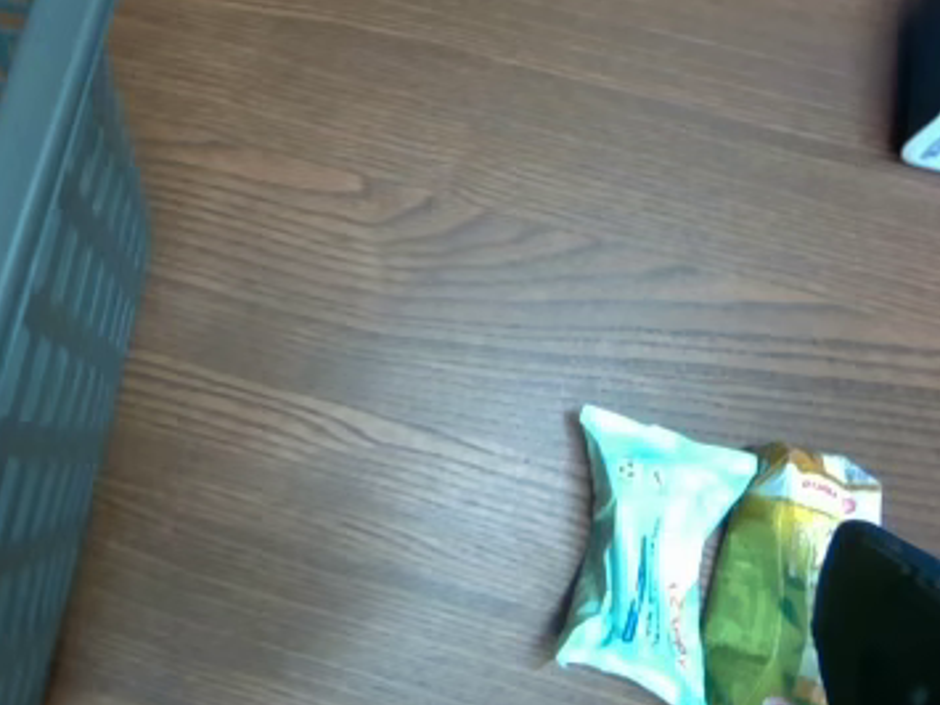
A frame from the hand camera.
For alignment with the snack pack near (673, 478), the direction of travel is right.
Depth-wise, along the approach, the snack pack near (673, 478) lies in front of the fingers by 0.26 metres.
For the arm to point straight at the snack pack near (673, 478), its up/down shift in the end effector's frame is 0.20 metres down.
